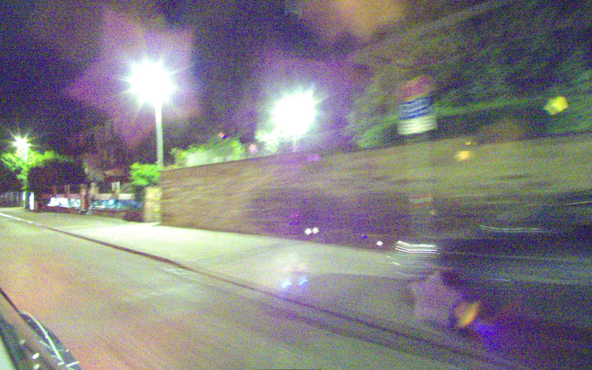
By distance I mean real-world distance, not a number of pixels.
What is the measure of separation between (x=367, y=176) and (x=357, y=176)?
0.93 ft

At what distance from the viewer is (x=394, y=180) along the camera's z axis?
24.3 feet

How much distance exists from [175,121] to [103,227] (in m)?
16.1

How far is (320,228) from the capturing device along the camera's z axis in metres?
8.47

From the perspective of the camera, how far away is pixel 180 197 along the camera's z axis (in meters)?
12.1

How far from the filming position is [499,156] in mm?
6226

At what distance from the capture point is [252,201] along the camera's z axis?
10045 mm

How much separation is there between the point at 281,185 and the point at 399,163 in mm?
3610

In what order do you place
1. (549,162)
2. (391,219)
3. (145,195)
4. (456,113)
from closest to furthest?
(549,162)
(391,219)
(456,113)
(145,195)

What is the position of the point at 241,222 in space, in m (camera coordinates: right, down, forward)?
(-1.68, 1.25, 10.37)

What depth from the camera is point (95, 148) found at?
117 feet

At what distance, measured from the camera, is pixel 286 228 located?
30.2 feet

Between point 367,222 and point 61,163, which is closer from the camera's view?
point 367,222

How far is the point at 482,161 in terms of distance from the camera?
6.36 meters

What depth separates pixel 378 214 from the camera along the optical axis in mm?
7592

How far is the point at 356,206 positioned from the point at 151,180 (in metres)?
10.7

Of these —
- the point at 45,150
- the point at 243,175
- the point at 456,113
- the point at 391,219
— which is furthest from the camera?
the point at 45,150

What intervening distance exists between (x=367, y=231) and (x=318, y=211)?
1.47 metres

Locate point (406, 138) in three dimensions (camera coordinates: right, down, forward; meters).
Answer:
(3.22, -1.24, 8.58)

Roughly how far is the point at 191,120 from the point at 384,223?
79.1ft

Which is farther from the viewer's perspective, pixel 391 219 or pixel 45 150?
pixel 45 150

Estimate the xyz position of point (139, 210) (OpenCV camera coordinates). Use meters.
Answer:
(-7.69, 1.30, 15.54)

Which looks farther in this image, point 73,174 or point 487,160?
point 73,174
